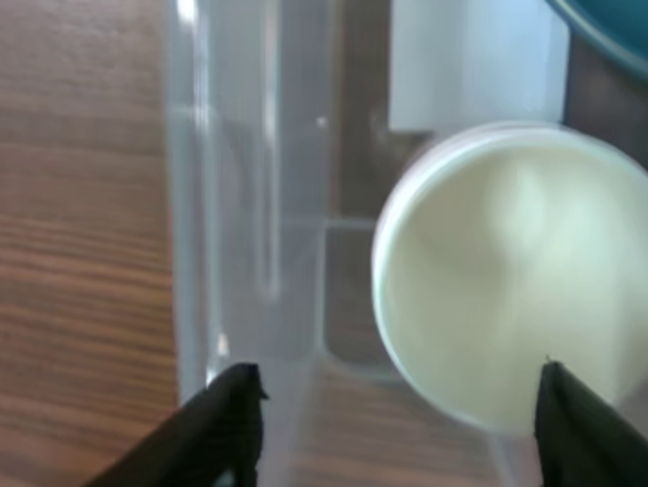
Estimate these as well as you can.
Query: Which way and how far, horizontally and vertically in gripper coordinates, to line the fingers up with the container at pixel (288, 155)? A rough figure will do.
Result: 2 inches left, then 1 inch down
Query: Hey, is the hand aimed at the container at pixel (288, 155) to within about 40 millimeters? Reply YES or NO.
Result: NO
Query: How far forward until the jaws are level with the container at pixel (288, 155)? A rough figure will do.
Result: 6 inches
